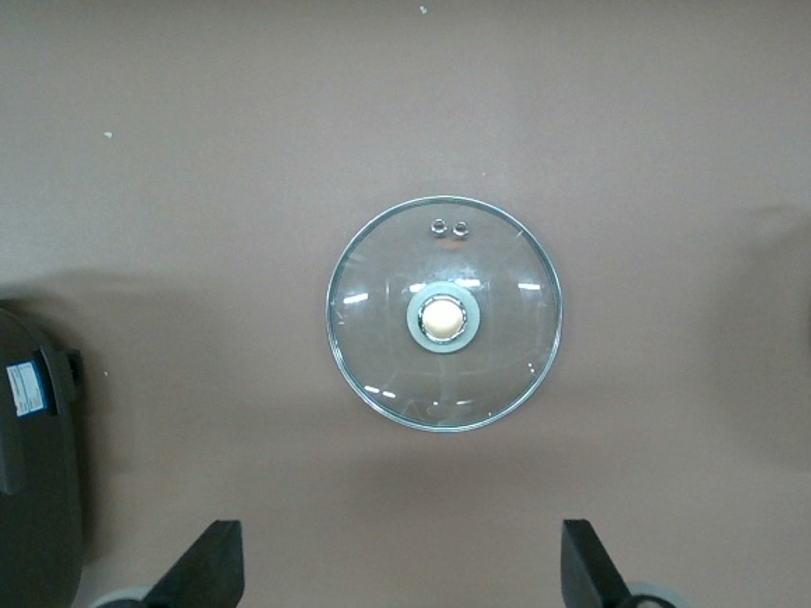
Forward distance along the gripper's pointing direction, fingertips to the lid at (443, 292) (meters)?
Roughly 0.359 m ahead of the tips.
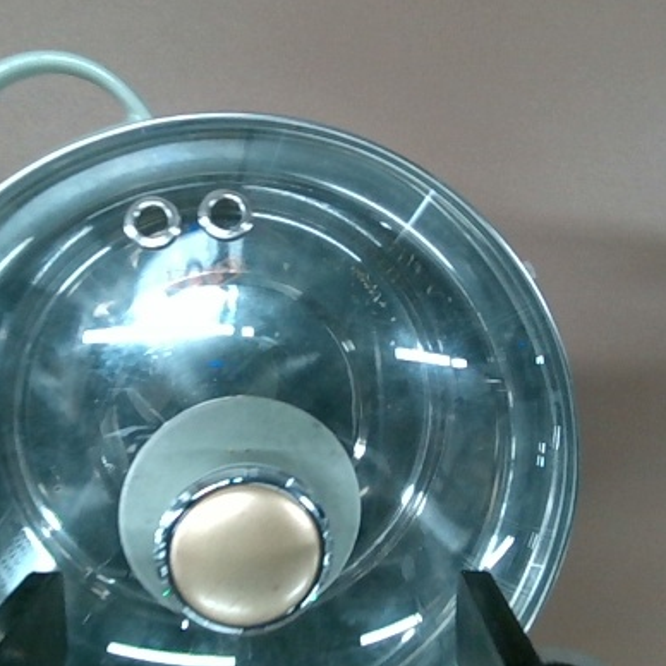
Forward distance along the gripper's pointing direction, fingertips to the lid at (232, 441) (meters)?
Roughly 0.013 m ahead of the tips.
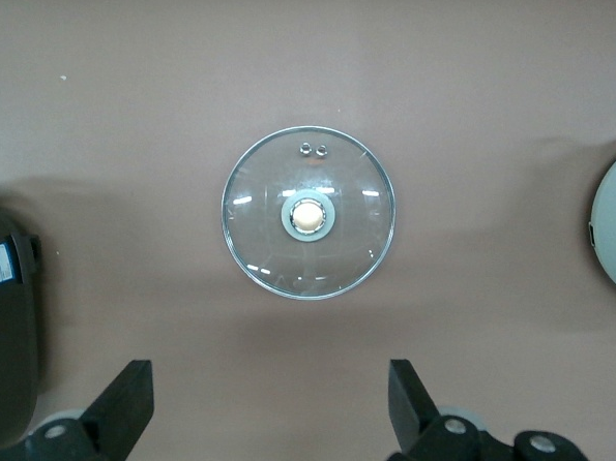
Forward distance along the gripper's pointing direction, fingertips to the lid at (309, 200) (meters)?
Roughly 0.351 m ahead of the tips.
